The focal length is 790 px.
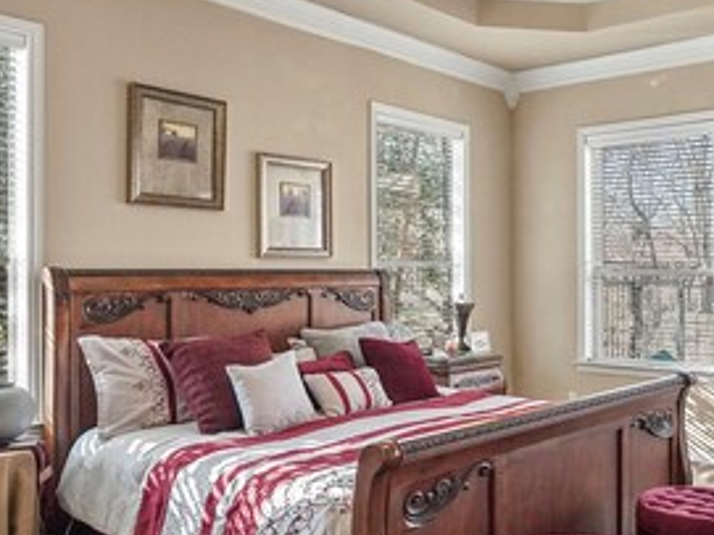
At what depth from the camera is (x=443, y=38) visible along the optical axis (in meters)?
5.38

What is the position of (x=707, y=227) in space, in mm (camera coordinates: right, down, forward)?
(2388, -274, 5064)

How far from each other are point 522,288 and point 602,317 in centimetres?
72

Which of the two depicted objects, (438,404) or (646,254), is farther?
(646,254)

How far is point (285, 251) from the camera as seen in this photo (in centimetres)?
491

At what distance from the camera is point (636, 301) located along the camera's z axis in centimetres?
551

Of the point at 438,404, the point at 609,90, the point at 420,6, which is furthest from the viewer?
the point at 609,90

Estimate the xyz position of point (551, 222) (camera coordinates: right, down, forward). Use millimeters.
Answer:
(1512, -348, 5979)

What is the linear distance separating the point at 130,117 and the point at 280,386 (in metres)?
1.62

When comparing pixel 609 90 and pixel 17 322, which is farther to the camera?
pixel 609 90

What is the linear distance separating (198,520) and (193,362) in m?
0.98

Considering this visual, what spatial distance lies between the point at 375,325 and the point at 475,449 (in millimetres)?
2246

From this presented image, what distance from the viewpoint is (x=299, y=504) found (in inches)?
102

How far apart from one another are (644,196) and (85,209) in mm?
3537

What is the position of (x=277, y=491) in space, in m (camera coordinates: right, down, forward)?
(-0.23, 0.73, 2.71)

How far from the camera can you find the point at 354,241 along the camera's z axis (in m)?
5.25

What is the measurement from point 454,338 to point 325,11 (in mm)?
2375

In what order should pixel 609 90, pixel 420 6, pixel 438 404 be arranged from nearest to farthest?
pixel 438 404 → pixel 420 6 → pixel 609 90

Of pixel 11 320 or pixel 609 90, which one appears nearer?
pixel 11 320

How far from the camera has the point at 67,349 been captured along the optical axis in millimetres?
3928

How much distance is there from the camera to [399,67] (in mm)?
5513

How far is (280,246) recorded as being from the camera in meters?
4.88

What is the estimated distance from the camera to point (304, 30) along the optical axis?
501 cm
